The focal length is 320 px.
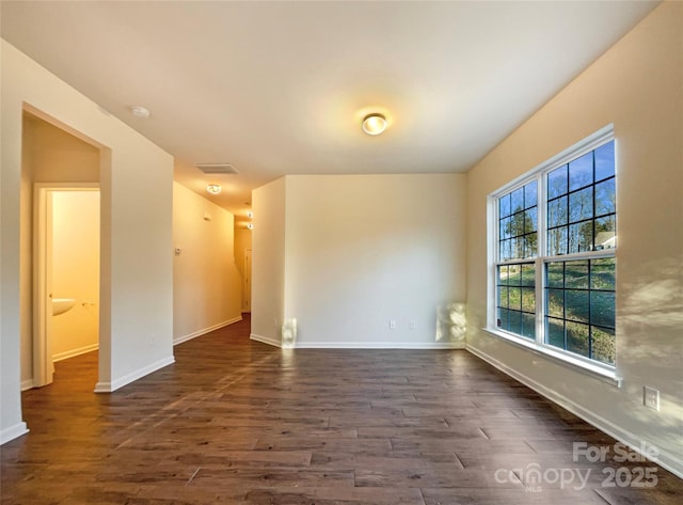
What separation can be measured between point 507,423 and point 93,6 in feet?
12.5

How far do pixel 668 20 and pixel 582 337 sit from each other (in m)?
2.19

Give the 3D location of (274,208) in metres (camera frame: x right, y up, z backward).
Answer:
(-1.11, 0.73, -5.26)

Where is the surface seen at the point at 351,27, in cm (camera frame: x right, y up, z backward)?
(6, 139, -197)

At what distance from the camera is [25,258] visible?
3.09 m

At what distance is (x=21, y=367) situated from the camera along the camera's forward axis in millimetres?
3072

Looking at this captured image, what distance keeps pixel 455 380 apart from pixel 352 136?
286cm

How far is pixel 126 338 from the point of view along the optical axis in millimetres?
3238

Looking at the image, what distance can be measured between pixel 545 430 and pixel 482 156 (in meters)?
3.25

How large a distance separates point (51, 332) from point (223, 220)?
409 cm

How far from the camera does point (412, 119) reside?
3.14 meters

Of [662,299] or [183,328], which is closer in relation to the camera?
[662,299]

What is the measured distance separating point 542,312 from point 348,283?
2613 mm

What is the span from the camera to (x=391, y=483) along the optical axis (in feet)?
5.63

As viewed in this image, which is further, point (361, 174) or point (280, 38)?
point (361, 174)

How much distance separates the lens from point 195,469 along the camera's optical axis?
1.83 meters

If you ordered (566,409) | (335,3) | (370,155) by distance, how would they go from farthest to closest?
(370,155) > (566,409) > (335,3)

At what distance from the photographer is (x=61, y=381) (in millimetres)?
3305

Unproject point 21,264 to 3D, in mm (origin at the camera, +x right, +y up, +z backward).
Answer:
(-3081, -113, -3061)

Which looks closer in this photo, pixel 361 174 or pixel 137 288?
pixel 137 288

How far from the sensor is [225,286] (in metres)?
7.14

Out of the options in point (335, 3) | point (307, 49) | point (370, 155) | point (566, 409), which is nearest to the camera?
point (335, 3)

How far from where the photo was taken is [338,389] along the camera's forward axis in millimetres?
3111
